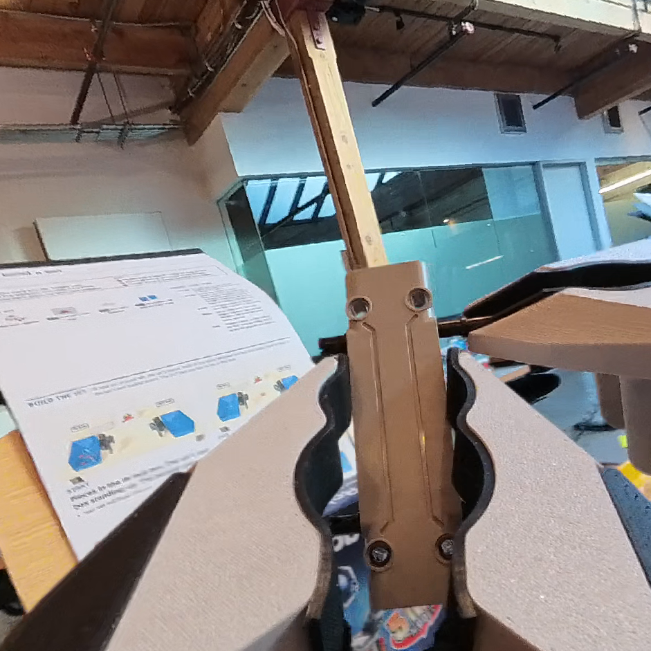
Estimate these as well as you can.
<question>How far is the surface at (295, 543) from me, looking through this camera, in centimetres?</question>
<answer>approximately 7.8 cm</answer>
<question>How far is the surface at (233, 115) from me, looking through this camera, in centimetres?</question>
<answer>approximately 474.1 cm</answer>
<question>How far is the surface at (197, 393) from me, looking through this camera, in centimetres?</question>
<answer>approximately 55.1 cm</answer>
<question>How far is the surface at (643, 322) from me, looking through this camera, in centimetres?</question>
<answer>approximately 12.1 cm</answer>
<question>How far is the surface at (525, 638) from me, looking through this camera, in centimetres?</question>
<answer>approximately 5.9 cm</answer>
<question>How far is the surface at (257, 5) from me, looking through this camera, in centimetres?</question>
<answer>approximately 379.8 cm</answer>
